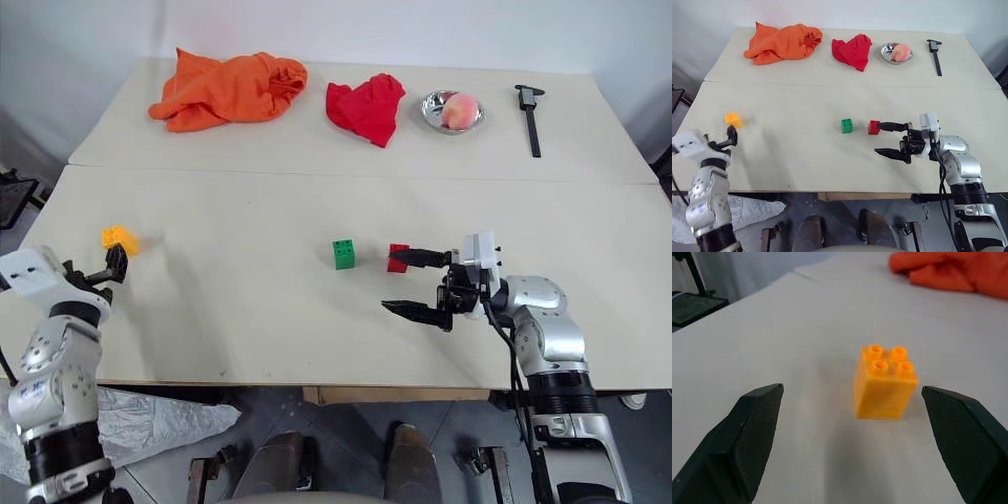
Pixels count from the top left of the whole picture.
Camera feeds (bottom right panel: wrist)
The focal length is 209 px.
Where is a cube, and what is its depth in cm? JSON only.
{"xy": [884, 381], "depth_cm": 12.5}
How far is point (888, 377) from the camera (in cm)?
12.6
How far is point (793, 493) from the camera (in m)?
0.103
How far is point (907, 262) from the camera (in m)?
0.382
